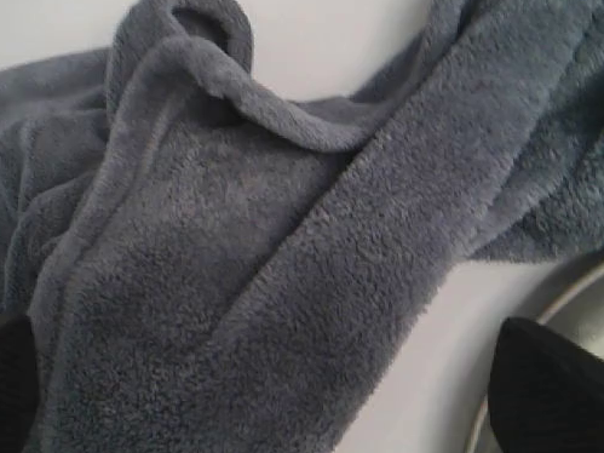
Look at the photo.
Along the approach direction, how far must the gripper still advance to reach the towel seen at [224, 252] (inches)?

4.0 in along the approach axis.

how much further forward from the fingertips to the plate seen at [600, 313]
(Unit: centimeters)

The plate seen at [600, 313]: 9.3 cm.

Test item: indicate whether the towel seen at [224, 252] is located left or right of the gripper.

Should be left.

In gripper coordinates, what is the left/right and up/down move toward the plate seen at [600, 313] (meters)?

It's 0.126 m to the right and 0.035 m down in the gripper's frame.

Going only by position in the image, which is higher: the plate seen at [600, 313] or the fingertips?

The plate seen at [600, 313] is higher in the image.

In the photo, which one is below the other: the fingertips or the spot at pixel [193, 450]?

In the photo, the spot at pixel [193, 450] is below the fingertips.

